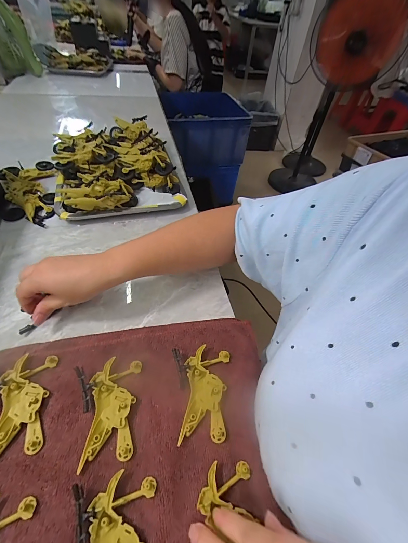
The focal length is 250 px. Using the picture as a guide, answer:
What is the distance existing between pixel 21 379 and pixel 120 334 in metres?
0.12

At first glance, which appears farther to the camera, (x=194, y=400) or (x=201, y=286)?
(x=201, y=286)

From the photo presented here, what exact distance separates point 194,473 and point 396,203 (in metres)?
0.30

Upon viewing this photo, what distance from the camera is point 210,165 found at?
130.2 cm

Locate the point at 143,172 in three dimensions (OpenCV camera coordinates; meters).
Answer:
(-0.137, -0.224, 0.560)

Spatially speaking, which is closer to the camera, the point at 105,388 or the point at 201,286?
the point at 105,388

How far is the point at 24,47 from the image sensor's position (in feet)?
3.37

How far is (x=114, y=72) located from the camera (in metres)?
1.34

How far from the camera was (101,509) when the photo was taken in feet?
0.69

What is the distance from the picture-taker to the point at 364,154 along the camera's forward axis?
149.5 cm

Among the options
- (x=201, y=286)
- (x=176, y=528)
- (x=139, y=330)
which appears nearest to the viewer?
(x=176, y=528)

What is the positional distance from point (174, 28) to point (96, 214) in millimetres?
1437

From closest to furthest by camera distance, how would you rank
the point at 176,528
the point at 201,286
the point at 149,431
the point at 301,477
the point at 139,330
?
1. the point at 301,477
2. the point at 176,528
3. the point at 149,431
4. the point at 139,330
5. the point at 201,286

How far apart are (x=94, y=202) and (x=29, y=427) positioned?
0.35 m

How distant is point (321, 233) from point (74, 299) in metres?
0.29

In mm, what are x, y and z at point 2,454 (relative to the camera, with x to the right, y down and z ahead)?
(-197, 179, 237)

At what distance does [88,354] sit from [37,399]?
0.216ft

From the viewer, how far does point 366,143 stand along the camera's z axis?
1.53m

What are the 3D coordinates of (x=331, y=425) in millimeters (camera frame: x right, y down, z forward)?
(97, 117, 186)

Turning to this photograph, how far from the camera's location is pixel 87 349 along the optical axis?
31.1 cm

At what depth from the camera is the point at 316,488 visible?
0.18 m

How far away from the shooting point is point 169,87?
59.69 inches
